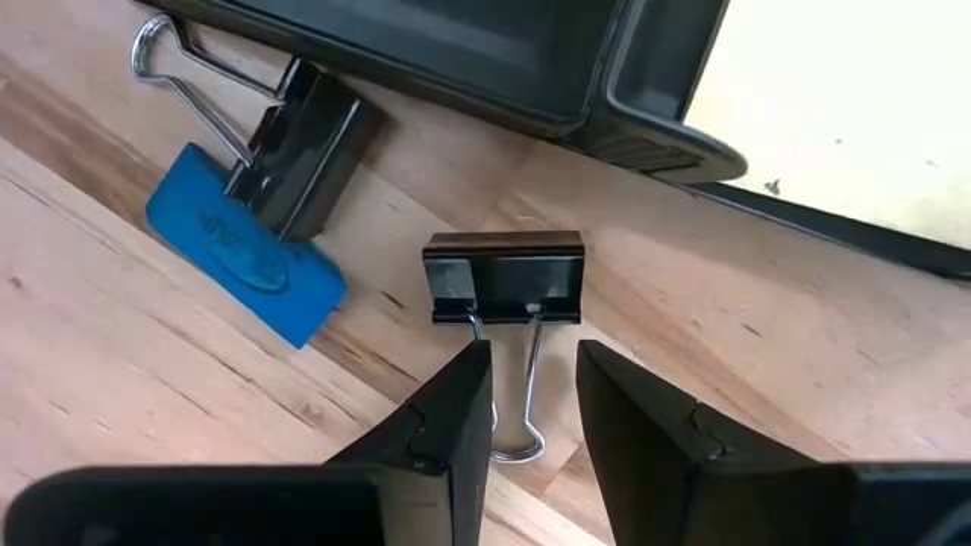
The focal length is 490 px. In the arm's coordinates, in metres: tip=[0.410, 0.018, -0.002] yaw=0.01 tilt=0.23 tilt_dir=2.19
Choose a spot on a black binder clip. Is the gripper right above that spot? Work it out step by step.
Black binder clip: at (504, 281)
Where the gripper would land: (541, 351)
Offset right in the picture ≈ -0.008 m
Offset up in the picture ≈ 0.018 m
Picture right, in the arm's axes = (cos(yaw), sin(yaw)) = (cos(0.01), sin(0.01)) = (1.000, 0.010)
Picture up, in the arm's axes = (-sin(yaw), cos(yaw)) = (-0.010, 1.000)
Move = offset right × picture right + offset up × picture up = -0.008 × (1.000, 0.010) + 0.018 × (-0.010, 1.000) = (-0.008, 0.018) m
Target = tip + move = (0.410, 0.018) + (-0.008, 0.018) = (0.402, 0.036) m
Length of the move = √((-0.008)² + 0.018²) = 0.01970 m
Lined up (within 0.02 m)? 0.01970 < 0.02, so yes
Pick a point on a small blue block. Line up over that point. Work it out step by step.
Small blue block: at (243, 260)
Where the gripper would land: (541, 351)
Offset right in the picture ≈ -0.066 m
Offset up in the picture ≈ 0.021 m
Picture right, in the arm's axes = (cos(yaw), sin(yaw)) = (cos(0.01), sin(0.01)) = (1.000, 0.010)
Picture up, in the arm's axes = (-sin(yaw), cos(yaw)) = (-0.010, 1.000)
Move = offset right × picture right + offset up × picture up = -0.066 × (1.000, 0.010) + 0.021 × (-0.010, 1.000) = (-0.066, 0.020) m
Target = tip + move = (0.410, 0.018) + (-0.066, 0.020) = (0.344, 0.038) m
Length of the move = √((-0.066)² + 0.020²) = 0.069 m
Lined up to begin with (within 0.02 m)? 0.069 ≥ 0.02, so no
